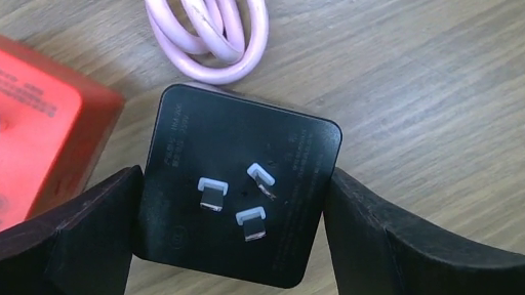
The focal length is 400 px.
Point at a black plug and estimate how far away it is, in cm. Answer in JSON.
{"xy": [278, 148], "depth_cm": 12.5}
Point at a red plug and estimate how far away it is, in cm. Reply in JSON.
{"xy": [9, 140], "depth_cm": 12.0}
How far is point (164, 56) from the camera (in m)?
0.181
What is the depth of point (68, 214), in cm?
9.8
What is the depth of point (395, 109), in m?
0.187
